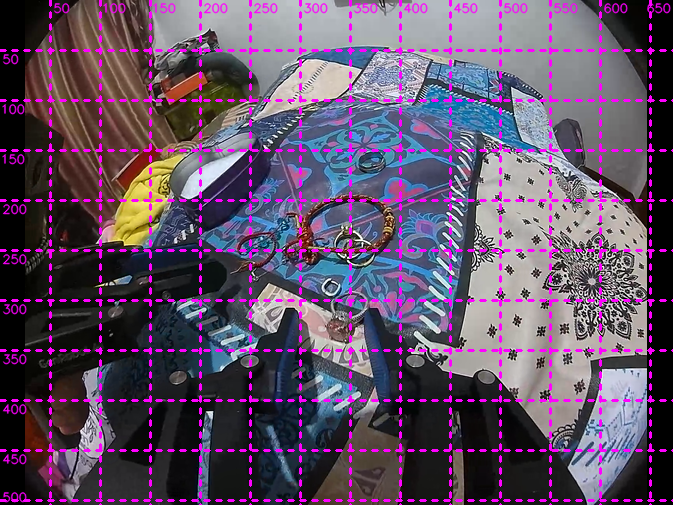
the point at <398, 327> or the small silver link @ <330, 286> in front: the point at <398, 327>
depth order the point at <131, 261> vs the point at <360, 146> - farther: the point at <360, 146>
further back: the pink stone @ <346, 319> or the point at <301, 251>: the point at <301, 251>
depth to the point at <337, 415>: 3.7 in
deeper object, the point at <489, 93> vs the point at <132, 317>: the point at <489, 93>
